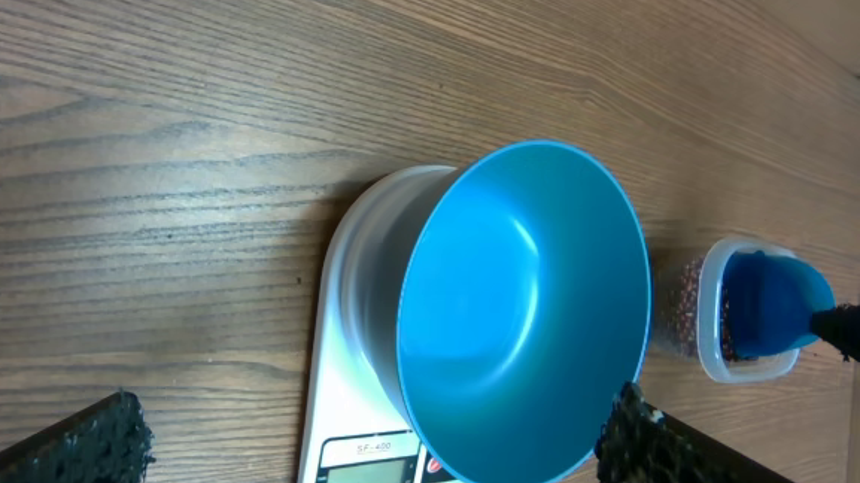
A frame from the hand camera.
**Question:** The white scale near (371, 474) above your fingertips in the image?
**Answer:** No.

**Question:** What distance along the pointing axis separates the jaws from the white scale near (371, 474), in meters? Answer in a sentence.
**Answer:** Looking down the gripper's axis, the fingertips are behind the white scale by 0.126 m.

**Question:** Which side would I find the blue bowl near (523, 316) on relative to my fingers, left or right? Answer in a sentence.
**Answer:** Relative to the end effector, the blue bowl falls on the right.

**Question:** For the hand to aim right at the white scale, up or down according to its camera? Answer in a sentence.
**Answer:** The gripper, to aim squarely at the white scale, must move in the image down.

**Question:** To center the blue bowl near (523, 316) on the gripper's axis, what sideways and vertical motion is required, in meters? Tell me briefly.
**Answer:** It's 0.088 m right and 0.101 m down.

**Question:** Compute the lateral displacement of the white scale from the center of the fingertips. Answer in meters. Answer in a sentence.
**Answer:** The TCP must translate sideways to align with the white scale, by 0.007 m left.

